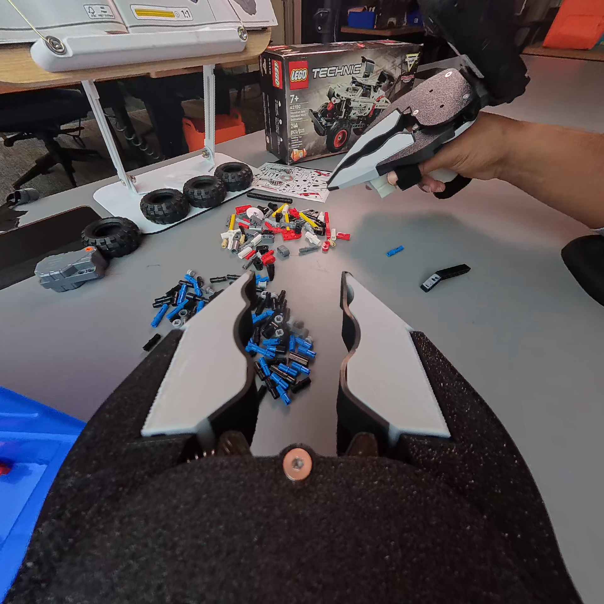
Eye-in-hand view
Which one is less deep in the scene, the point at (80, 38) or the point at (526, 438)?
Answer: the point at (526, 438)
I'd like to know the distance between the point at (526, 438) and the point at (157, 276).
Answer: 34.2 centimeters
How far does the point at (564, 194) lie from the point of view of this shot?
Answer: 25.7 centimeters
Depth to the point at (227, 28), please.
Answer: 28.3 centimeters
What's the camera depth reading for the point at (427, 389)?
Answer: 7.2 centimeters
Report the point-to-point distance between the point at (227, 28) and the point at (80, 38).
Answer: 15.3 centimeters
